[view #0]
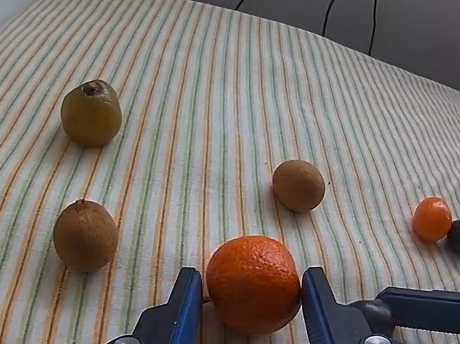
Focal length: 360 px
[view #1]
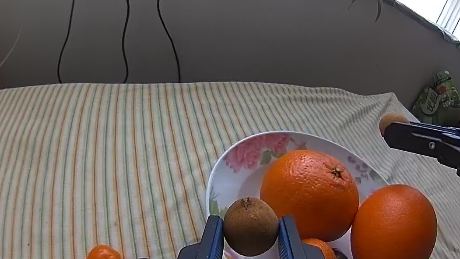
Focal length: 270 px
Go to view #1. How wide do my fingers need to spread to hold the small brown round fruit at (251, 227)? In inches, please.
1.0
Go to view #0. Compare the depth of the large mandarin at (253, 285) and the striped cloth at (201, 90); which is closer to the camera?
large mandarin
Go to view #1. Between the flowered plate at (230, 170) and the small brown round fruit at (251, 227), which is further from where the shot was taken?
flowered plate
